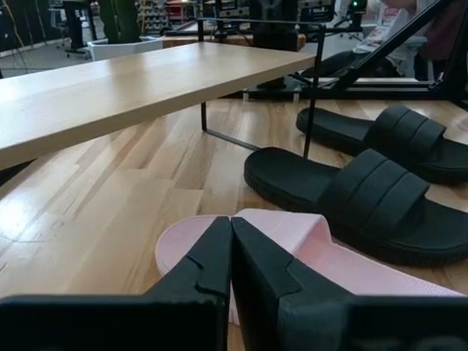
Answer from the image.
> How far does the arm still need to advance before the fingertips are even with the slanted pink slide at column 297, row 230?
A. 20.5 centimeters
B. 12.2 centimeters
B
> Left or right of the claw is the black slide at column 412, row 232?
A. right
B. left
A
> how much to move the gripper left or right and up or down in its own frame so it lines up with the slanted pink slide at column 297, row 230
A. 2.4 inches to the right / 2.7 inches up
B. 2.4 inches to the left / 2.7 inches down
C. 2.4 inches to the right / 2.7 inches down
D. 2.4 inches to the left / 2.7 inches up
C
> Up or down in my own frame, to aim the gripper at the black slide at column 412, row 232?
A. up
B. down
B
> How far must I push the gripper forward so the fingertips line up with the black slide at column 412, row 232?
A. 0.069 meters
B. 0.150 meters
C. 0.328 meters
B
